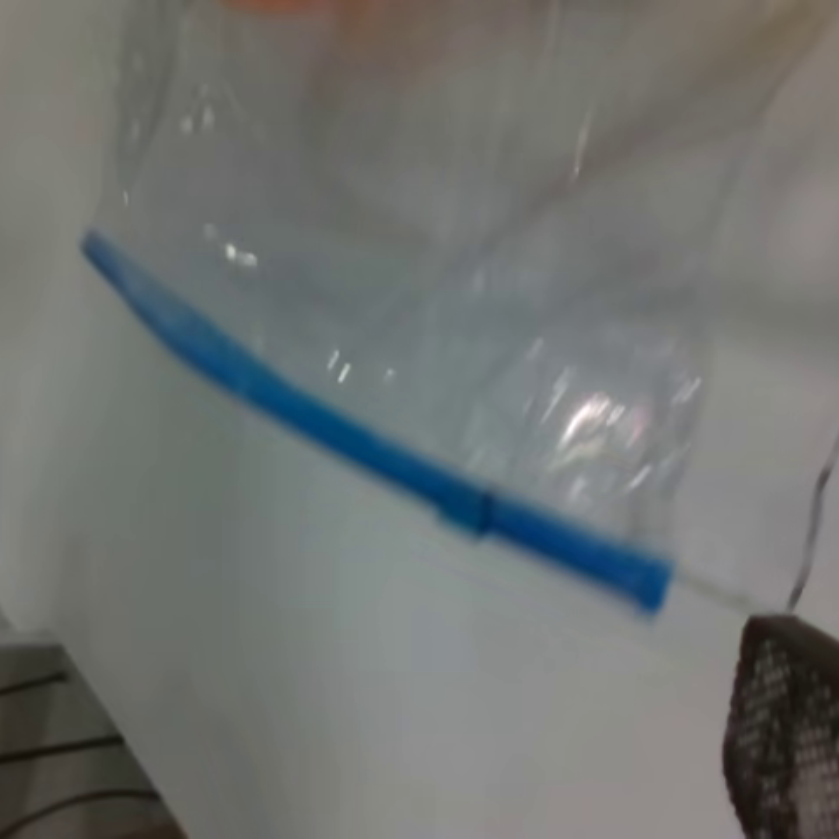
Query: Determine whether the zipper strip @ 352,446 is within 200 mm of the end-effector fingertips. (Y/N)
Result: N.
